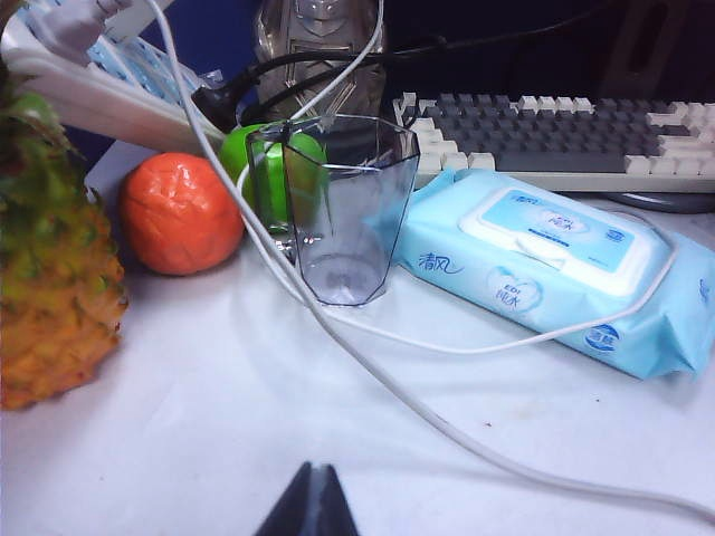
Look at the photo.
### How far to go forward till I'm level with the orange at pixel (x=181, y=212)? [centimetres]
Still 21.8 centimeters.

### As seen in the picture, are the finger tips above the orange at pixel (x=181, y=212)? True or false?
False.

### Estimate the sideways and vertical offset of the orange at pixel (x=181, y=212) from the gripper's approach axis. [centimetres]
It's 10.4 centimeters left and 3.9 centimeters down in the gripper's frame.

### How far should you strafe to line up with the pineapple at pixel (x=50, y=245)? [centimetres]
12.3 centimeters left, more or less.

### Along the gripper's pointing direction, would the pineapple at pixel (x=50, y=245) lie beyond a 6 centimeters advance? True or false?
True.

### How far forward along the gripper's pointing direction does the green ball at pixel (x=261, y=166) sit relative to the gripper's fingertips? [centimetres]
That'd be 25.4 centimeters.

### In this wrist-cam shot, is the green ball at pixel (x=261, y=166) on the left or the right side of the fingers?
Left for the green ball at pixel (x=261, y=166).

